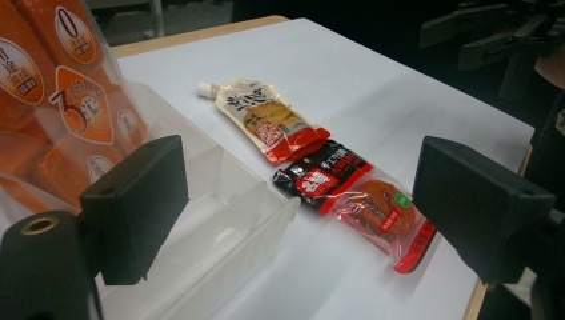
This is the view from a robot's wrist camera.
In this photo, of the surface at (40, 62) and the packet @ (360, 200), the more distant one is the packet @ (360, 200).
In this photo, of the surface at (181, 24) and the surface at (320, 204), the more distant one is the surface at (181, 24).
In this photo, of the surface at (24, 66) and the surface at (469, 272), the more distant one is the surface at (469, 272).
